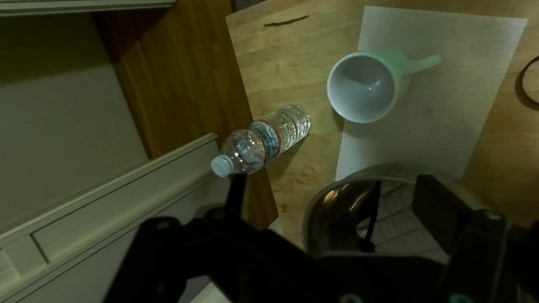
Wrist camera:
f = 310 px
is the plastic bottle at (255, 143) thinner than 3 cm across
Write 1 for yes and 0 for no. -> 0
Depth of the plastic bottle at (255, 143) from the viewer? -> 41.6 cm
